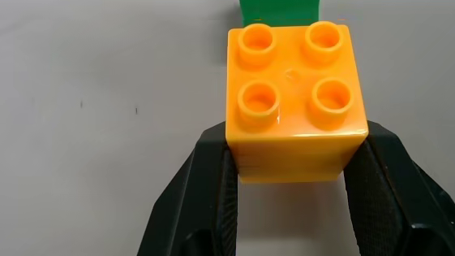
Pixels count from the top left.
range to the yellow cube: 3 inches
